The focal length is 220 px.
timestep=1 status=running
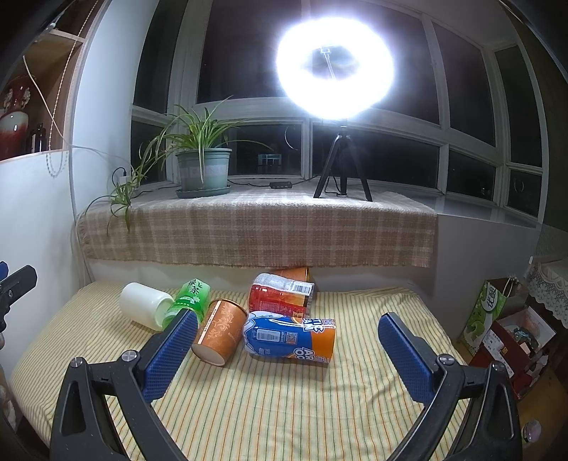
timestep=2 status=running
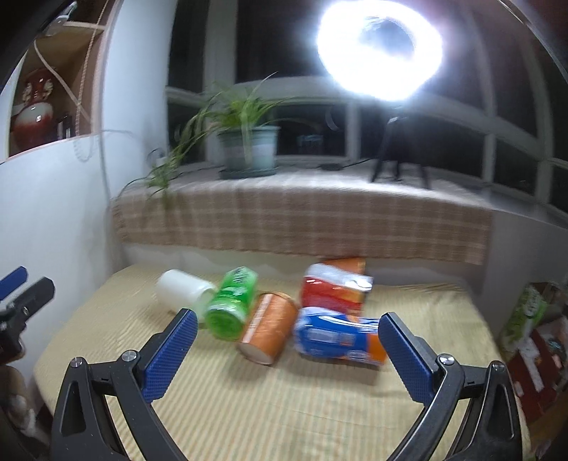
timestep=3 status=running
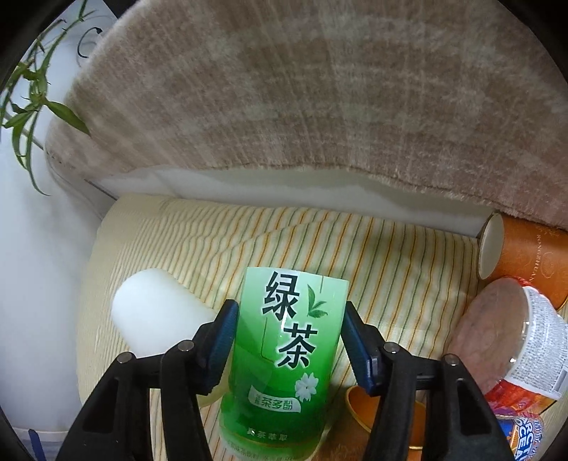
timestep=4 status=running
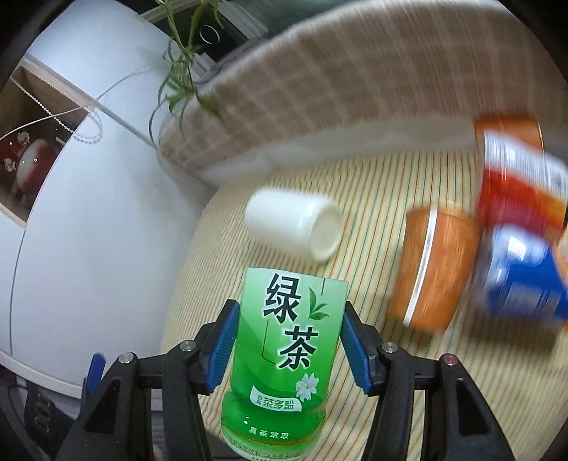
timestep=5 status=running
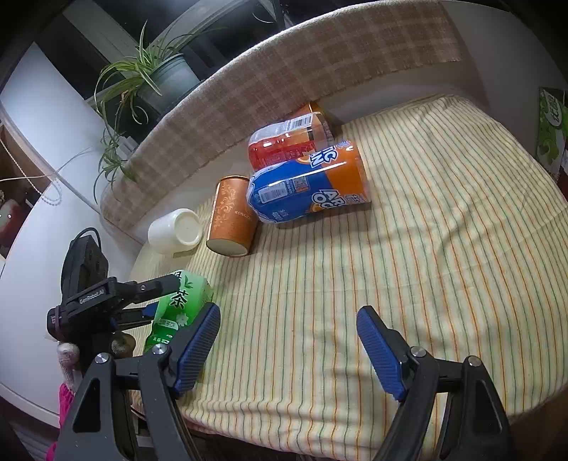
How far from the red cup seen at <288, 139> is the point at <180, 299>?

About 21.8 cm

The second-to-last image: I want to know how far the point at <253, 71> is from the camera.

About 19.6 cm

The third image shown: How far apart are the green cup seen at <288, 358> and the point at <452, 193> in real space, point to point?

About 12.9 cm

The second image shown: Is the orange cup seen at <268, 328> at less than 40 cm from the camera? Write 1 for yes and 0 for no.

1

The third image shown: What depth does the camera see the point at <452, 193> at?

About 10.0 cm

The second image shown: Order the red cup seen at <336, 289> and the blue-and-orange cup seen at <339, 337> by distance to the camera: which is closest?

The blue-and-orange cup

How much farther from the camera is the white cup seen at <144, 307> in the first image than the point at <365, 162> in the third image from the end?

19.3 cm

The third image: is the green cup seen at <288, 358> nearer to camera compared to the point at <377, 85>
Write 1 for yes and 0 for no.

0

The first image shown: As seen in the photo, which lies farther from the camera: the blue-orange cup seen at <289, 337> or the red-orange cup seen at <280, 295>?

The red-orange cup

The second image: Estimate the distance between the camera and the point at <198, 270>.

About 50.0 cm

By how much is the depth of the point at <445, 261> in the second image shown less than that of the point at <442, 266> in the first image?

8.5 cm

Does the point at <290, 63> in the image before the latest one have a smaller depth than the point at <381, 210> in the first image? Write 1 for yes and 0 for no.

1

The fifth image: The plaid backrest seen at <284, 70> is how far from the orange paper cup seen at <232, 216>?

About 24.0 cm

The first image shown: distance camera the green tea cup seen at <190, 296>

About 34.1 cm

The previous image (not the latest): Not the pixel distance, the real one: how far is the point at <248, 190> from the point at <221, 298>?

About 20.9 cm

